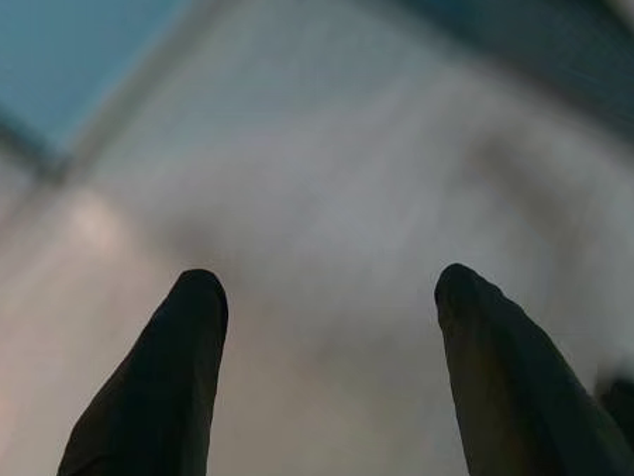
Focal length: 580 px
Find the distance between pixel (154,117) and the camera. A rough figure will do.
83 centimeters.

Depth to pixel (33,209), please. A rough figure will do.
82 centimeters.

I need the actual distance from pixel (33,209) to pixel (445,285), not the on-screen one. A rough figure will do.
84 centimeters.

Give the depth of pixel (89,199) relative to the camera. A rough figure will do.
81 centimeters.

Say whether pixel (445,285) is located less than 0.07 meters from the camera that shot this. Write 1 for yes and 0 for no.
0

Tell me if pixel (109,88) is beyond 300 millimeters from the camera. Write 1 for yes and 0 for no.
1

